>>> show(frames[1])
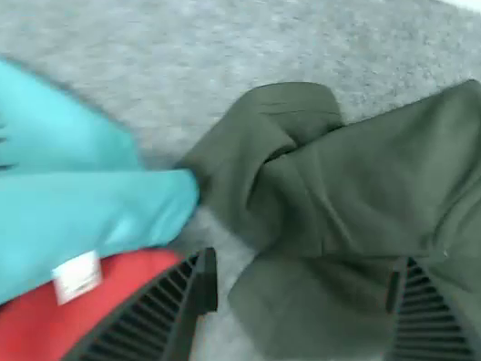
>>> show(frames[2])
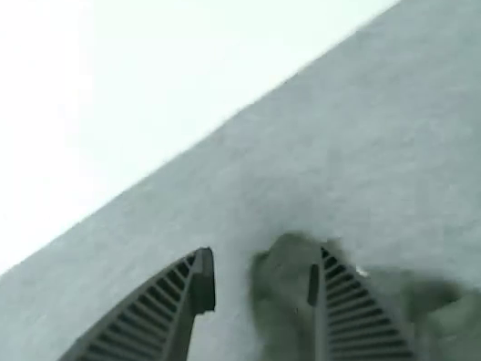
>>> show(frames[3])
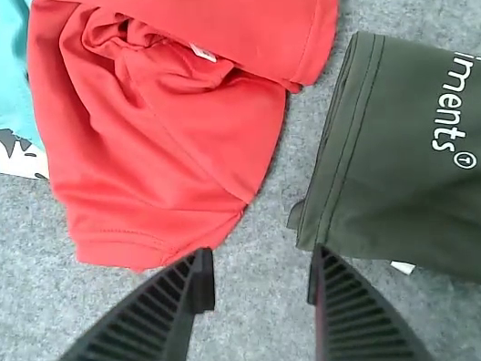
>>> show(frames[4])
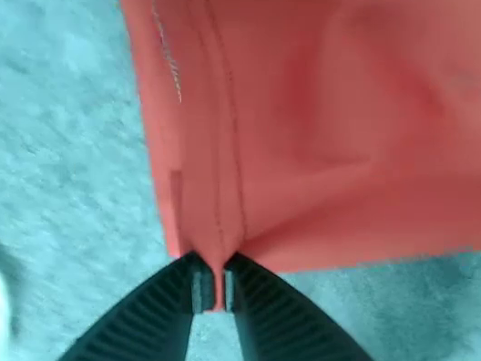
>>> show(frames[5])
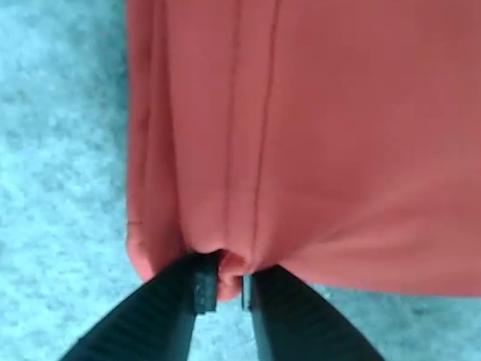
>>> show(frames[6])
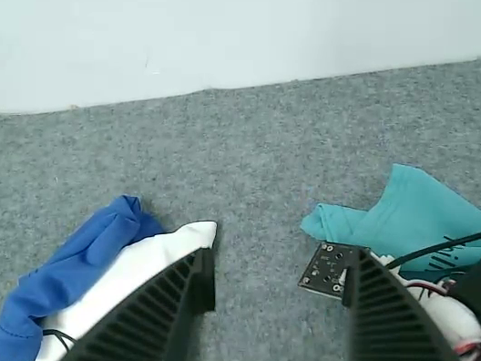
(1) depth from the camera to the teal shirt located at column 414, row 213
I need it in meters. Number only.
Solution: 0.37
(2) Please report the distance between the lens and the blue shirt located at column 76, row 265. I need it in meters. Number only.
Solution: 0.34
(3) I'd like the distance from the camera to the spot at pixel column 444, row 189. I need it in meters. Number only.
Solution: 0.37
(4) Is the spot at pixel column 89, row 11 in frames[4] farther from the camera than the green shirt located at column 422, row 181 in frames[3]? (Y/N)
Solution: N
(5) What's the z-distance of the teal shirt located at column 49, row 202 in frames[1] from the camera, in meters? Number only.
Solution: 0.14
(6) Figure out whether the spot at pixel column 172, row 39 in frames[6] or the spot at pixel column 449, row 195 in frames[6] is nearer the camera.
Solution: spot at pixel column 449, row 195 in frames[6]
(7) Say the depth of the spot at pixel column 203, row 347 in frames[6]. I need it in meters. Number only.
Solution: 0.35
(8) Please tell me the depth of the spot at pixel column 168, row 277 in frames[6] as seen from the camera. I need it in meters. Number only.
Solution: 0.11
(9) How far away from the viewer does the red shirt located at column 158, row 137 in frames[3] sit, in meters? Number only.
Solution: 0.24
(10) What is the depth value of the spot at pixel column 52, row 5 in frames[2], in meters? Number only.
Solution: 0.33
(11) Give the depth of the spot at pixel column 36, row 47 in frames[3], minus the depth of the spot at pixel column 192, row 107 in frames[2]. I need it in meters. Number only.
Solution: -0.25
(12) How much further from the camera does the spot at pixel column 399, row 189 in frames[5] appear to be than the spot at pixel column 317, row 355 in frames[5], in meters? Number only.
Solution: 0.02
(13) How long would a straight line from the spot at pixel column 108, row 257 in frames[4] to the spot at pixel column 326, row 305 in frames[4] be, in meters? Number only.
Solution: 0.11
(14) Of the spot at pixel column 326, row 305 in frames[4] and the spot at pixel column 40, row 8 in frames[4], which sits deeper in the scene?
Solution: spot at pixel column 326, row 305 in frames[4]
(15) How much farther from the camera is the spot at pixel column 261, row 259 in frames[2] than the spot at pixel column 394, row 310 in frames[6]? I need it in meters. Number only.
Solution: 0.28
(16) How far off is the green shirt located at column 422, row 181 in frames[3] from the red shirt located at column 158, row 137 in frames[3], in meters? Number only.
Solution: 0.16
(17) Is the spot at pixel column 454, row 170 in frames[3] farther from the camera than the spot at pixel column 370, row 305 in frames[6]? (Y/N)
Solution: Y
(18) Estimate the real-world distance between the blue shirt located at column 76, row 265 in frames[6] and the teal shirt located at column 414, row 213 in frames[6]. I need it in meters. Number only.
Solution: 0.29
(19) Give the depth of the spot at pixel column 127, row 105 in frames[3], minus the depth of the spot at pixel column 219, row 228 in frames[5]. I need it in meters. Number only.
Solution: 0.12
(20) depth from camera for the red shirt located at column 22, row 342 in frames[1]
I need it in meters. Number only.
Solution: 0.15
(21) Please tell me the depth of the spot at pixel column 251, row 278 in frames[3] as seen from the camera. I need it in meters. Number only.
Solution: 0.28
